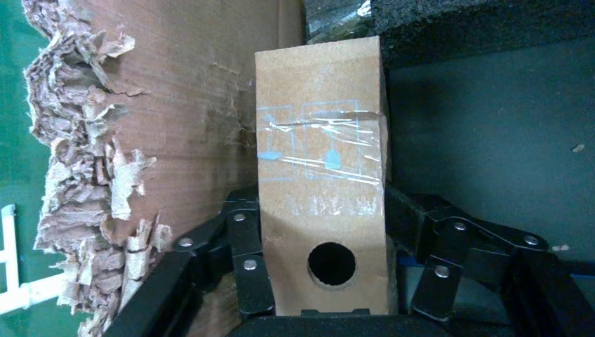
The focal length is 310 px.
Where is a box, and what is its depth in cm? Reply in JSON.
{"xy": [321, 121], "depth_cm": 12.6}
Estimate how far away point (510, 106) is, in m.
0.243
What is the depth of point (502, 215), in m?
0.251
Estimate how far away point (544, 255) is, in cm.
9.8
